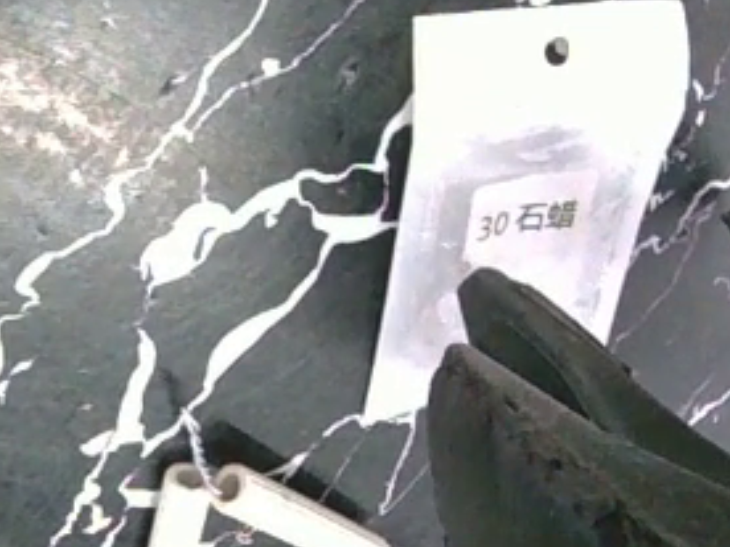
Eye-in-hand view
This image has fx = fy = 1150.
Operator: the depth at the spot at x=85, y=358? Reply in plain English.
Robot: Seen from the camera, the spot at x=85, y=358 lies at a depth of 22.2 centimeters.
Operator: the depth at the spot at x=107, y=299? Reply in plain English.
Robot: Seen from the camera, the spot at x=107, y=299 lies at a depth of 21.7 centimeters.
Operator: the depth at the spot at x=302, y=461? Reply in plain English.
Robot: Seen from the camera, the spot at x=302, y=461 lies at a depth of 26.2 centimeters.
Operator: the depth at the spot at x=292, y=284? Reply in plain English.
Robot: Seen from the camera, the spot at x=292, y=284 lies at a depth of 23.4 centimeters.
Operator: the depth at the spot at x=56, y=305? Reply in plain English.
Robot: Seen from the camera, the spot at x=56, y=305 lies at a depth of 21.3 centimeters.
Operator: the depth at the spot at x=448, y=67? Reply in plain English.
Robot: Seen from the camera, the spot at x=448, y=67 lies at a depth of 22.1 centimeters.
